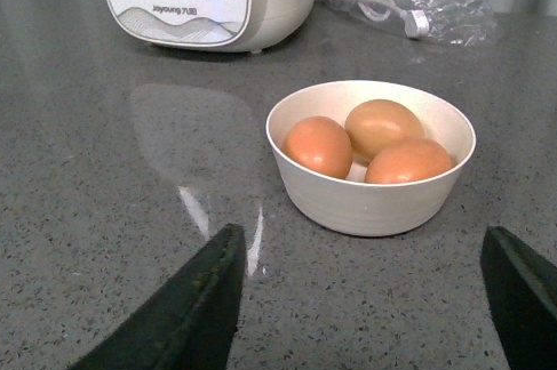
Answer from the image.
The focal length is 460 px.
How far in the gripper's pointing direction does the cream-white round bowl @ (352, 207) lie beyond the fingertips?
10.5 cm.
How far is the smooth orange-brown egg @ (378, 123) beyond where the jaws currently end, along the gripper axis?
17.2 cm.
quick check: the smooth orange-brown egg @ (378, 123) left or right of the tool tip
Right.
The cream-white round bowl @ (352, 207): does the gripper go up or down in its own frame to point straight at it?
Down.
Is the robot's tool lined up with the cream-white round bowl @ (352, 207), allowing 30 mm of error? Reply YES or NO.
NO.
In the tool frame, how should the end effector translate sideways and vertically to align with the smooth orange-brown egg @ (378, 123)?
Right: 2.8 cm, down: 6.5 cm.
